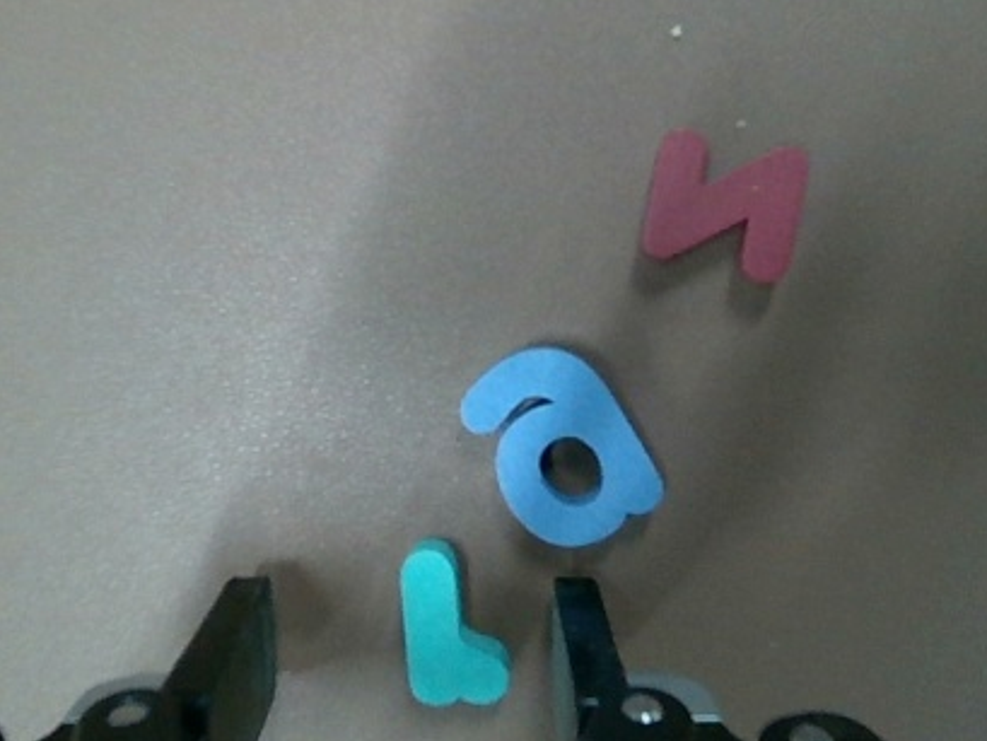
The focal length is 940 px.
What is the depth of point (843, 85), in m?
0.158
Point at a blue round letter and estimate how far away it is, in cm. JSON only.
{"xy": [563, 454], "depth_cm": 15.8}
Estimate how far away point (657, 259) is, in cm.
15.9
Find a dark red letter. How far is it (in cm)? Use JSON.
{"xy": [727, 203], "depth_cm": 15.4}
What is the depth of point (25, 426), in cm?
16.5
